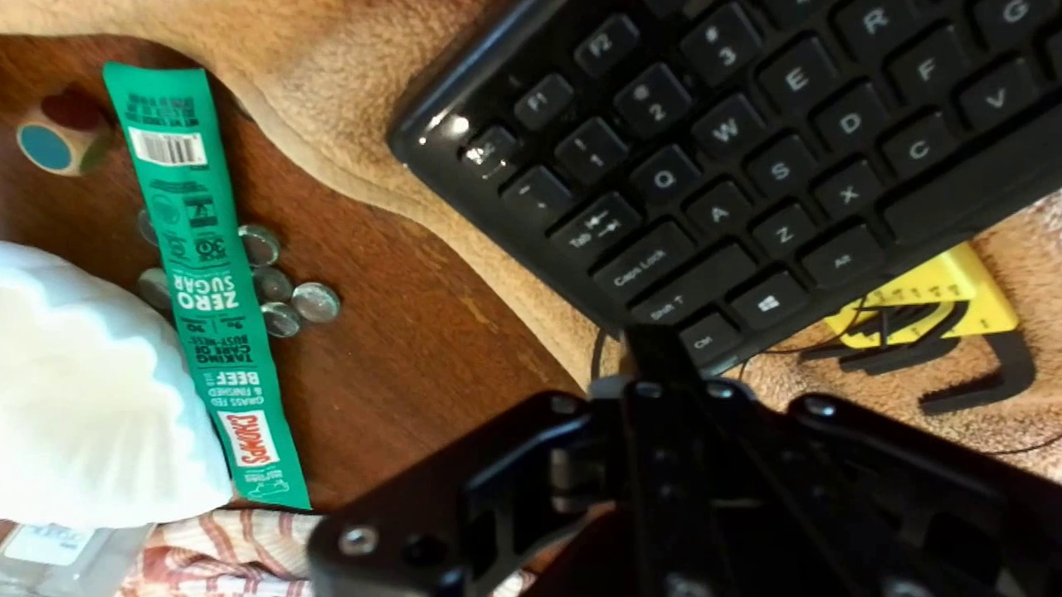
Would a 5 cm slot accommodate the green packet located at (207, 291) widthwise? Yes.
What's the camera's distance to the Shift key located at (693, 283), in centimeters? 18.2 cm.
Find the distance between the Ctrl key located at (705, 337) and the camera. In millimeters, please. 197 mm.
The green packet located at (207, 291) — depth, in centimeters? 23.2 cm.
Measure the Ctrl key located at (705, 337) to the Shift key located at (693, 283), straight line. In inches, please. 0.9 in.
